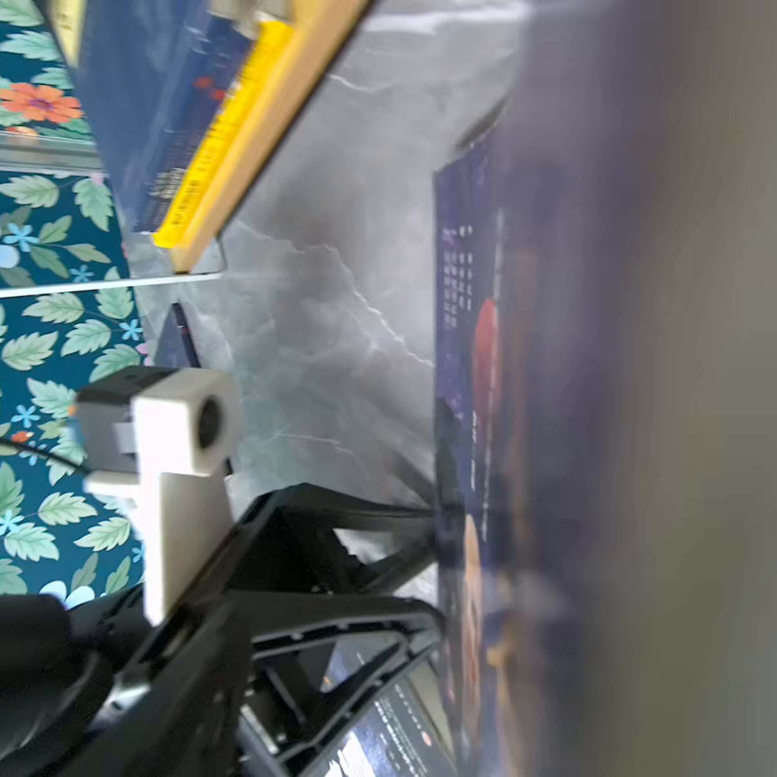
Ignoring the half of the frame that the navy book at (158,57) is missing from, which half remains to look at, left or right? Format: JSON
=> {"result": "left"}
Which side of the navy book at (158,57) do I nudge, right or left, so it ends up farther from the middle of the image? Format: JSON
=> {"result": "right"}
